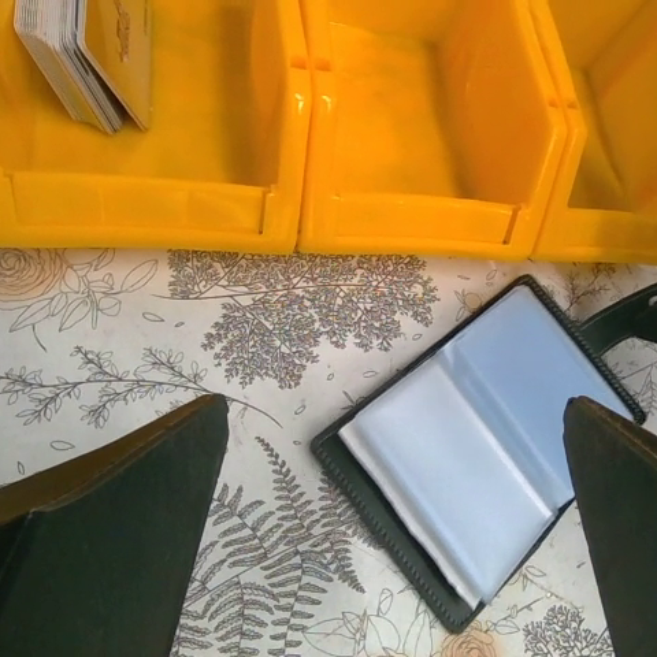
What direction, left or right, puts the gripper in line with the card holder located at (344,468)?
(a) right (b) left
(b) left
In the direction the gripper is pointing, how far off is the card holder located at (344,468)?
(a) 0.04 metres (b) 0.02 metres
(a) 0.04 metres
Side of the yellow bin located at (186,185) with respect to the end effector: left or right?
(a) left (b) right
(a) left
How far forward, along the gripper's axis, is the yellow bin located at (186,185) from the tips of the jaws?
(a) 0.06 metres (b) 0.11 metres (c) 0.02 metres (d) 0.04 metres
(b) 0.11 metres
